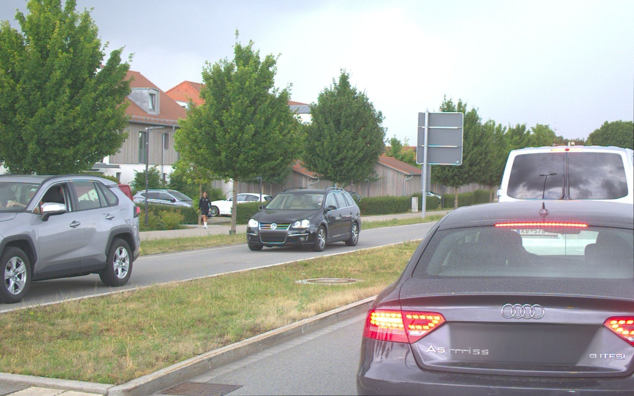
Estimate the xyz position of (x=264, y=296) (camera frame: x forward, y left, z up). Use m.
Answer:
(14.30, 0.63, -1.29)

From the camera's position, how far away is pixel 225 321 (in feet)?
38.7

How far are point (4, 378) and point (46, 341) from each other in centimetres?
201

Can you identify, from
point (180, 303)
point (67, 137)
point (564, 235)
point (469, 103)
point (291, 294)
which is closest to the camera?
point (564, 235)

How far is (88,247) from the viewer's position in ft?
50.9

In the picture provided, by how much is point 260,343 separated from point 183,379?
1650 mm

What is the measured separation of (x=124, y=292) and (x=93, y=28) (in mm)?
16106

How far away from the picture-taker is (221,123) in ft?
129

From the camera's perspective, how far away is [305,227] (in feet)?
83.2

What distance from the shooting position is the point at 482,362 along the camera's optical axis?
501 cm

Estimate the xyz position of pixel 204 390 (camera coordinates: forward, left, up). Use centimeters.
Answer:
(855, 83, -148)

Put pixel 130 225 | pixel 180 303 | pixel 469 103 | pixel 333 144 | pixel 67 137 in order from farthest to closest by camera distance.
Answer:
pixel 469 103
pixel 333 144
pixel 67 137
pixel 130 225
pixel 180 303

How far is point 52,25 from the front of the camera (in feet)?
92.7

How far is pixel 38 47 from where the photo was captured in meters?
27.7

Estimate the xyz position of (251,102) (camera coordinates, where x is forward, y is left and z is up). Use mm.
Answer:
(39388, 2200, 3162)

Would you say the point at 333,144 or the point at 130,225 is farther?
the point at 333,144

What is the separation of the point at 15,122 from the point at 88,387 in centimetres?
2175

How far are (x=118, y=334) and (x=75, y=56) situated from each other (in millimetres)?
17799

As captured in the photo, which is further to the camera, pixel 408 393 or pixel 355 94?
pixel 355 94

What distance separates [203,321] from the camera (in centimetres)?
1183

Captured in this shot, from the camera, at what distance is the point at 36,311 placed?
12.4m

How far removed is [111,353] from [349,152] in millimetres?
41301

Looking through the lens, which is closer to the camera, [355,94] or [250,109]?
[250,109]
